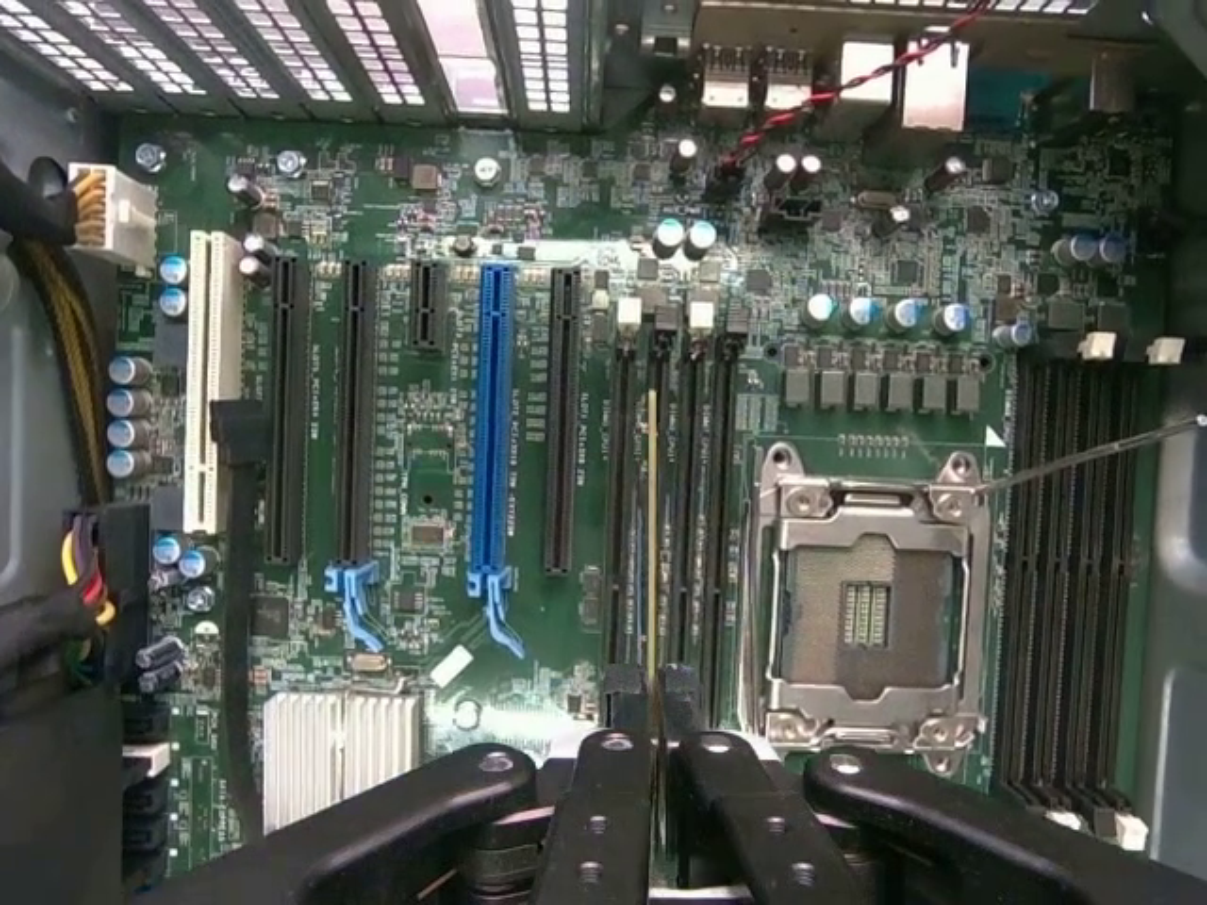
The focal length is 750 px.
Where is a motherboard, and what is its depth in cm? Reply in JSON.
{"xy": [472, 208], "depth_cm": 22.3}
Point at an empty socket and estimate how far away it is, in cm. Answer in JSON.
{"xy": [868, 613], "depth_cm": 22.7}
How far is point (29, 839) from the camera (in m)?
0.17
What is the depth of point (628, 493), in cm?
22.4
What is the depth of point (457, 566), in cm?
22.6
